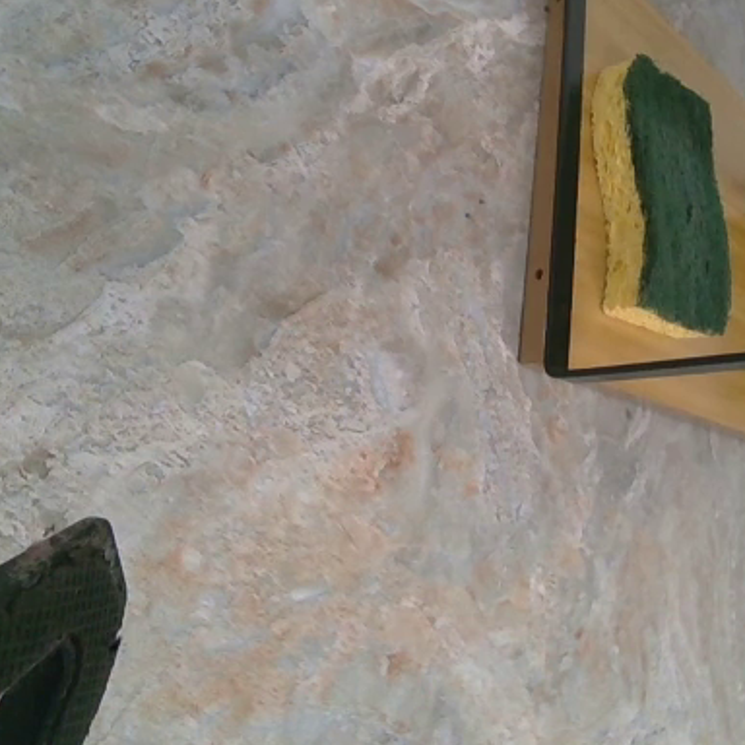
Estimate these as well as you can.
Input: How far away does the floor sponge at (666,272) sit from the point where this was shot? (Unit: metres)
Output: 0.307
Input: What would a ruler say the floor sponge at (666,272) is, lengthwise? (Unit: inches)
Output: 4.6
